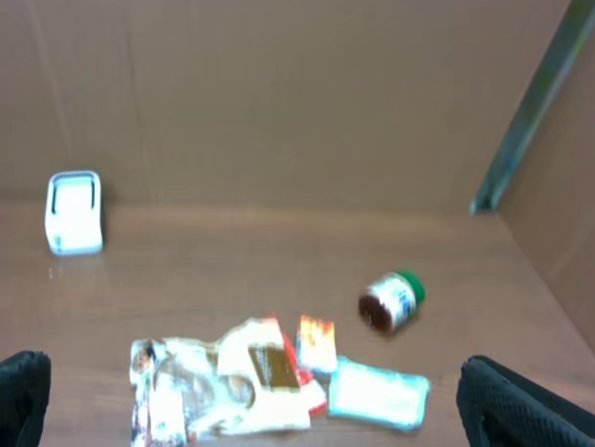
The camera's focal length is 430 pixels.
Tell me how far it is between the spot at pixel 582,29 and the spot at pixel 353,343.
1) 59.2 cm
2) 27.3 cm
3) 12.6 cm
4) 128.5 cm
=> 1)
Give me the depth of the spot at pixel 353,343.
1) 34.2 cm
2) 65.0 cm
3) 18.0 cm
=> 2)
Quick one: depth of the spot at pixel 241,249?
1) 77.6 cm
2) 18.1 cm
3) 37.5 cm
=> 1)
